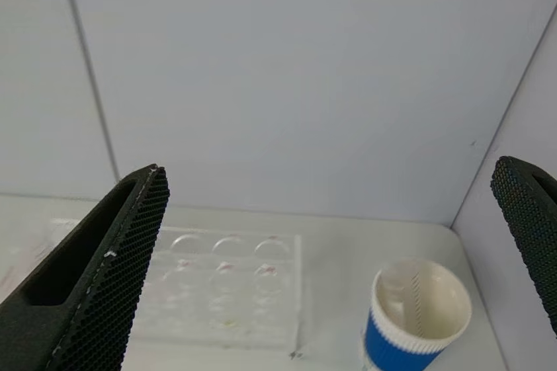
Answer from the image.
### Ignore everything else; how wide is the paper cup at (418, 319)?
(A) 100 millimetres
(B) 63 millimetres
A

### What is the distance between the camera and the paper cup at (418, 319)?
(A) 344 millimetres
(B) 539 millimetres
A

